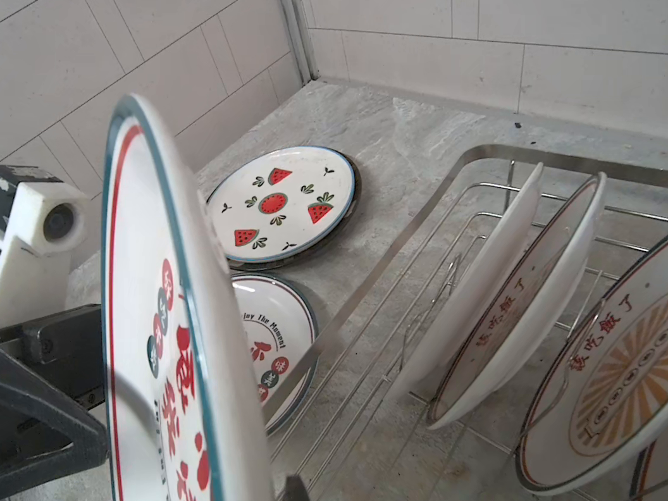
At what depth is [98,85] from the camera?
60.3cm

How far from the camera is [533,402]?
0.348 metres

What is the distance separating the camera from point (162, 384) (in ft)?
0.488

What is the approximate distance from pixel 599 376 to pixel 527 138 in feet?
1.097

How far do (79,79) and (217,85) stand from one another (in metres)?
0.239

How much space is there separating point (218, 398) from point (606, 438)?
0.254 meters

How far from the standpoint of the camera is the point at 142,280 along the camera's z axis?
0.154m

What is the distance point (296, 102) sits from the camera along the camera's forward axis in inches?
30.58

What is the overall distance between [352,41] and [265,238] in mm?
411

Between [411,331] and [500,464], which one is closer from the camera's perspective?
[500,464]

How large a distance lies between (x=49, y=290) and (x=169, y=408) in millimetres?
121

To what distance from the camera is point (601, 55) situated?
53.3 cm

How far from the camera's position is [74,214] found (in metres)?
0.201

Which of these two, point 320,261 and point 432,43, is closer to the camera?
point 320,261

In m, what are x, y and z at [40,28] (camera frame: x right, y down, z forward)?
(-0.404, -0.287, 0.527)

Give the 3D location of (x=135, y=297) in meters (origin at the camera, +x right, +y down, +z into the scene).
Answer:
(-0.080, 0.018, 0.158)

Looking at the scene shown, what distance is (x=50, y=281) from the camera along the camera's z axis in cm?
20.4

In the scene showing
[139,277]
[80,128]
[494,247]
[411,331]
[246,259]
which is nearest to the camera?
[139,277]

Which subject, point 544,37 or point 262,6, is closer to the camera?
point 544,37

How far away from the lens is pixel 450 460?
342 mm

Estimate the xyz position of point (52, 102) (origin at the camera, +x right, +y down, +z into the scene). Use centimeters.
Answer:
(-41.4, -20.4, 56.3)

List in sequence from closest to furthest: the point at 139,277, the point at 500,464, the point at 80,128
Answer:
the point at 139,277
the point at 500,464
the point at 80,128

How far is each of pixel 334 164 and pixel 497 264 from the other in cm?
36.3
